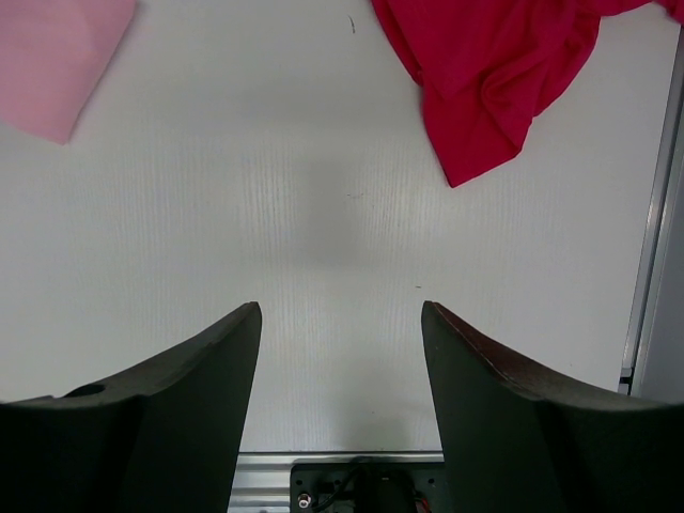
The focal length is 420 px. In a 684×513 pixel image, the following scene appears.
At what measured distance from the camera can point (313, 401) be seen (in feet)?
1.402

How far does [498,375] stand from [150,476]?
0.214 ft

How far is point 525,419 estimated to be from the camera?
2.60 inches

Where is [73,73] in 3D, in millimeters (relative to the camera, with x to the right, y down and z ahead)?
(-224, -157, 342)

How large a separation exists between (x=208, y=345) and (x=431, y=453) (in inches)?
16.28

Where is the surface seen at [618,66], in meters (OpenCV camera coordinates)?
(0.249, -0.177, 0.374)

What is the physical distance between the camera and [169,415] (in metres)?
0.074

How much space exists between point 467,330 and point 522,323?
0.341 m

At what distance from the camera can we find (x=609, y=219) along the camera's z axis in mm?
402

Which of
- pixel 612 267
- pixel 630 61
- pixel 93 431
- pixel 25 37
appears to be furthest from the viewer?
pixel 612 267

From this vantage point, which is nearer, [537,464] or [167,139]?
[537,464]

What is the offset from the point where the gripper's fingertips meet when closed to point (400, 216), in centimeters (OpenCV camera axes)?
(5.5, -6.0, 24.3)

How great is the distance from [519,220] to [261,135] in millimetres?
255

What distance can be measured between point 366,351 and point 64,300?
29.5 cm

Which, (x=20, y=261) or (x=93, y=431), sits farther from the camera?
(x=20, y=261)

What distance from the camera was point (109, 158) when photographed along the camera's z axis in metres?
0.370

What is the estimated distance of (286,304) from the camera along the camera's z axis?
40.4 centimetres

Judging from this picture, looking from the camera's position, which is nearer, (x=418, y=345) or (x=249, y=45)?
(x=249, y=45)

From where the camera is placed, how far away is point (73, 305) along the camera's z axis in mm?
396

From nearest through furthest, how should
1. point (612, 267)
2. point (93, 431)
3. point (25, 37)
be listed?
point (93, 431), point (25, 37), point (612, 267)

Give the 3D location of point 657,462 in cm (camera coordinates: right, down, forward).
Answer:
(3.3, 2.1, 4.3)

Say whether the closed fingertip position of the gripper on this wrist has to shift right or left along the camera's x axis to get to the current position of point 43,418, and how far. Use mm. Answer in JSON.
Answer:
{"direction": "left", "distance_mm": 31}

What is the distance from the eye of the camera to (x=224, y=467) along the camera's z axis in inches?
4.22

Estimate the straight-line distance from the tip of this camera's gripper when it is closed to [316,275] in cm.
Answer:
25.2

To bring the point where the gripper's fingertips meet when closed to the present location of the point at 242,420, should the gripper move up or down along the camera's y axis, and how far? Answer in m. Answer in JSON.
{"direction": "down", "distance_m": 0.030}

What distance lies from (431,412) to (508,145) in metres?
0.275

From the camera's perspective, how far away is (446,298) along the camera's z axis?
16.17 inches
